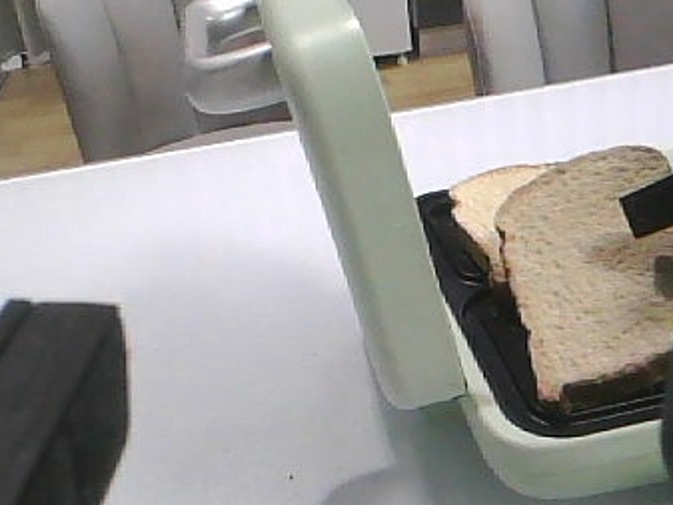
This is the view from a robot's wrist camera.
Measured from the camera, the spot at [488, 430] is 419 millimeters away.
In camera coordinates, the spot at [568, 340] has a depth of 431 millimeters.
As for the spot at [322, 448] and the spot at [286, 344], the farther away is the spot at [286, 344].
